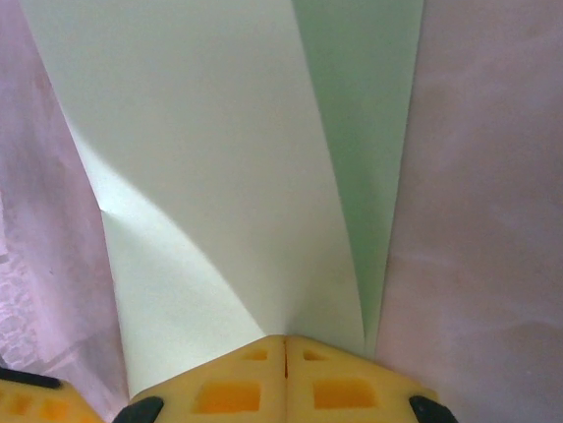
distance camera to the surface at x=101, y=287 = 169 mm.
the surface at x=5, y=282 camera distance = 308 mm.
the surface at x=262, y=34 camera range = 75 mm.
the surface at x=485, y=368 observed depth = 63 mm.
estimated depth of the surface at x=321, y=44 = 69 mm.
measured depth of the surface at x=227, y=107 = 86 mm.
